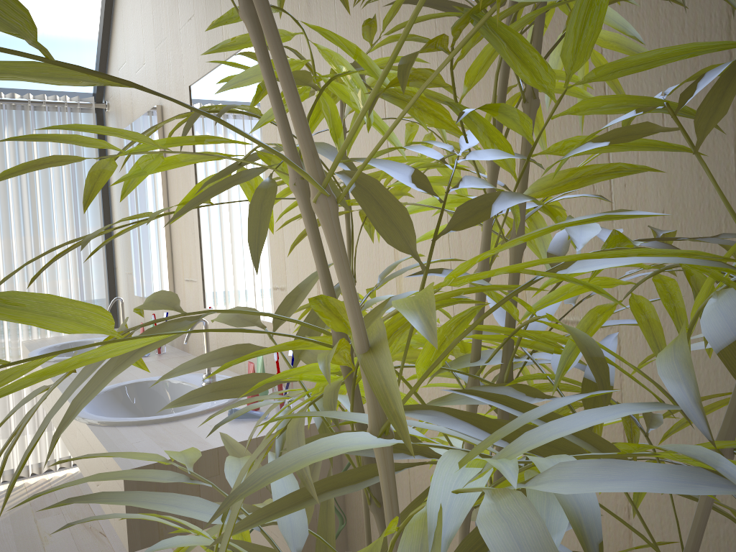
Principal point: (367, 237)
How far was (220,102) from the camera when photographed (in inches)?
86.9

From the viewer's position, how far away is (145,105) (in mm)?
3008

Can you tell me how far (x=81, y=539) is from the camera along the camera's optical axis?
8.95ft

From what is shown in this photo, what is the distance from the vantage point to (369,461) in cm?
39

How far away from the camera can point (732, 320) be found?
0.73 ft

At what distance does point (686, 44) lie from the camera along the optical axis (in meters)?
0.28

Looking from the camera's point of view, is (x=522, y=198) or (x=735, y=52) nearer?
(x=522, y=198)

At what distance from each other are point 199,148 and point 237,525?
2.20m

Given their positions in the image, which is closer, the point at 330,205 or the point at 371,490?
the point at 330,205

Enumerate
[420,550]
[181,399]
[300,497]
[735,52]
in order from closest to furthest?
[420,550], [300,497], [181,399], [735,52]

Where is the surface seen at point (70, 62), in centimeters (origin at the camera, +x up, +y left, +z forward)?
(353, 598, 1277)

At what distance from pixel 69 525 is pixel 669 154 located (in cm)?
79

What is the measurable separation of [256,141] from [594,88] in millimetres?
808

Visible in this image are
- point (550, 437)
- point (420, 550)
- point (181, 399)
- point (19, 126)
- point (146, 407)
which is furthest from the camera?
point (19, 126)

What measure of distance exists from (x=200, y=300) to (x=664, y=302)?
7.49 ft

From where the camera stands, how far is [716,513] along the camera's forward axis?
820 mm

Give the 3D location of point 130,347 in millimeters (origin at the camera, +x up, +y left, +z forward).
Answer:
(-56, 121, 324)

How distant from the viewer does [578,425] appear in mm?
228

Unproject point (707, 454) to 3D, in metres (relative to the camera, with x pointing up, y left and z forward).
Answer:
(-0.06, -0.09, 0.17)

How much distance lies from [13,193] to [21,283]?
0.49m

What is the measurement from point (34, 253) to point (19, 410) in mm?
847

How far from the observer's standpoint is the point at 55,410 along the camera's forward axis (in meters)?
0.36

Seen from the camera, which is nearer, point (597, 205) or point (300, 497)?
point (300, 497)
